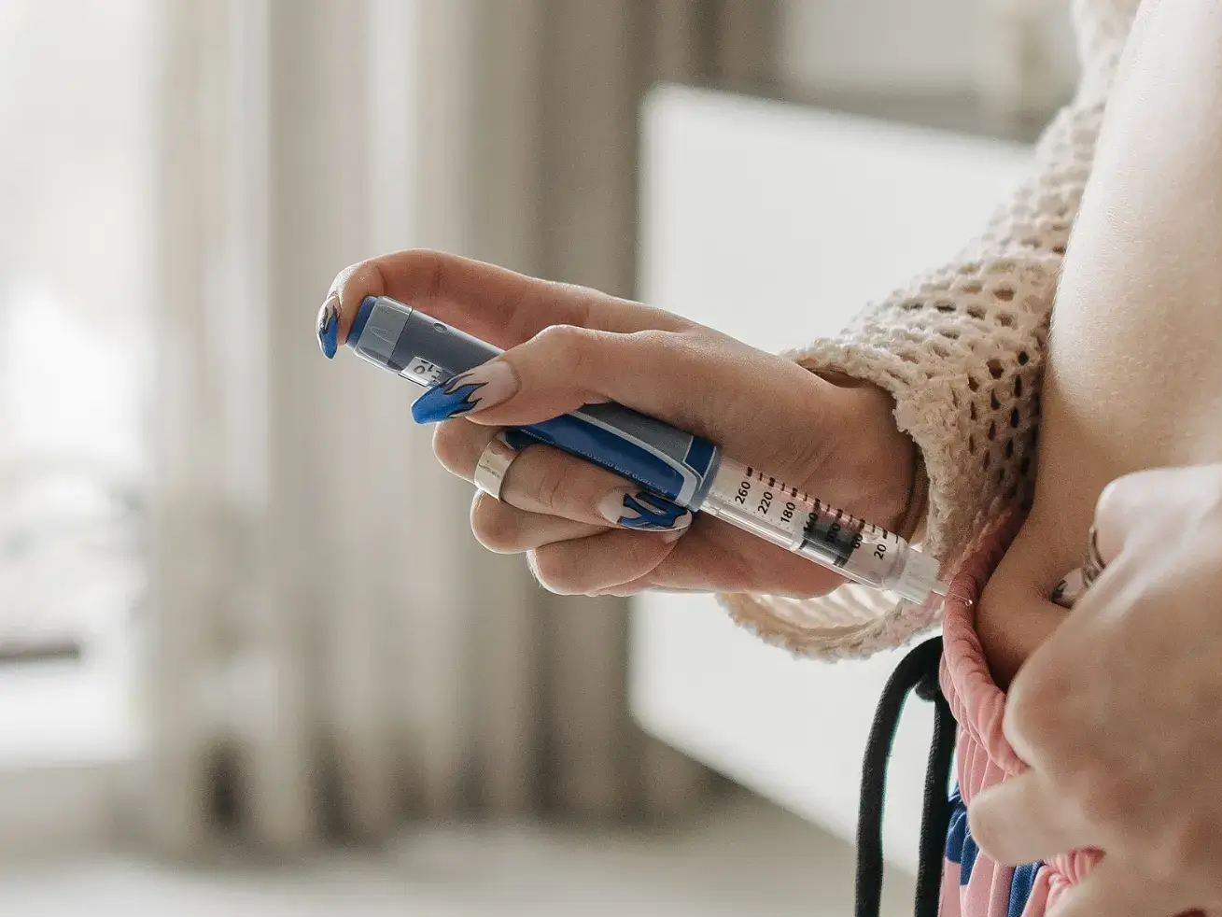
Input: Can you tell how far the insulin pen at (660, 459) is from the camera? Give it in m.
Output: about 0.575 m
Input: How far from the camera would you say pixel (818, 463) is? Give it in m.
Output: about 0.607 m
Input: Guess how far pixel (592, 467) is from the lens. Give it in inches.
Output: about 22.7 in
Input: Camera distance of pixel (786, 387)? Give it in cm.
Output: about 59.3 cm
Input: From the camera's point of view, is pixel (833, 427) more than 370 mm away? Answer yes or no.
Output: yes
